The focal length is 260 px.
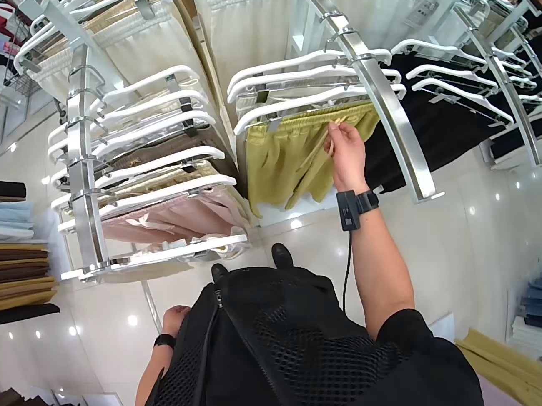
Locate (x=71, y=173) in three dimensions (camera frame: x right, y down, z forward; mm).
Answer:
(-254, -44, 256)

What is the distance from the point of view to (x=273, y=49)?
0.542 meters

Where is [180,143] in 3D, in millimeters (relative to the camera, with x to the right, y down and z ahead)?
(-174, -118, 470)

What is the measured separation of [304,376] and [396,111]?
313 mm

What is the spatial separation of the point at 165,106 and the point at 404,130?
0.471 m

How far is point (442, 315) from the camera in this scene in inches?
55.15

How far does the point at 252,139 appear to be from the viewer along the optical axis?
0.459m

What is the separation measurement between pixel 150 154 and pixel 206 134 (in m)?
0.122

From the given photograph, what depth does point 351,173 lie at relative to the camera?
461 millimetres

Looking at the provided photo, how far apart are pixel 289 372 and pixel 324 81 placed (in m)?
0.531

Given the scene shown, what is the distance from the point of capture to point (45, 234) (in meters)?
1.250

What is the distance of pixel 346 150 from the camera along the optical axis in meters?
0.467

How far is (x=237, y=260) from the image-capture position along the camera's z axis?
4.878 feet

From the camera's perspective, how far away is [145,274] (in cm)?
61.9

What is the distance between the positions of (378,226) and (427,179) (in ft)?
0.588

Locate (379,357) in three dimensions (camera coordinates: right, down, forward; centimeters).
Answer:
(11.5, 15.2, 20.7)

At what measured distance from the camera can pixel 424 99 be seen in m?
0.489
